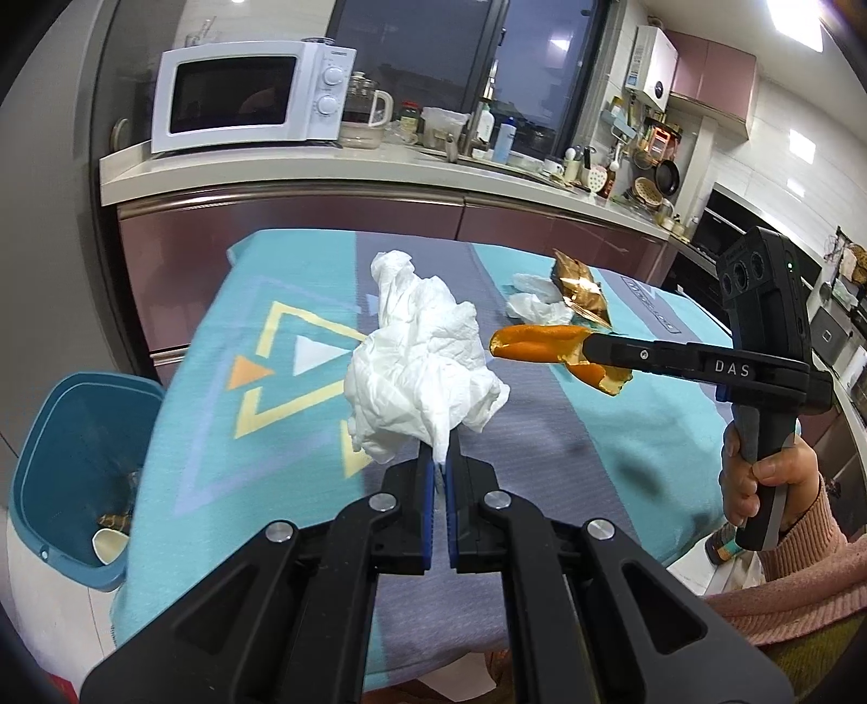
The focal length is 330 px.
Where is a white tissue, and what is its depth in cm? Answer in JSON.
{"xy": [540, 304], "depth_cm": 31.5}
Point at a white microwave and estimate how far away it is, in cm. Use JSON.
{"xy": [302, 86], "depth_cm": 49.7}
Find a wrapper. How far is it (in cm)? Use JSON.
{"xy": [570, 274], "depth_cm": 33.1}
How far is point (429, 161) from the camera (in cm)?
68.7
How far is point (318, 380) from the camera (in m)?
0.22
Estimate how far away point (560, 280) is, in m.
0.33
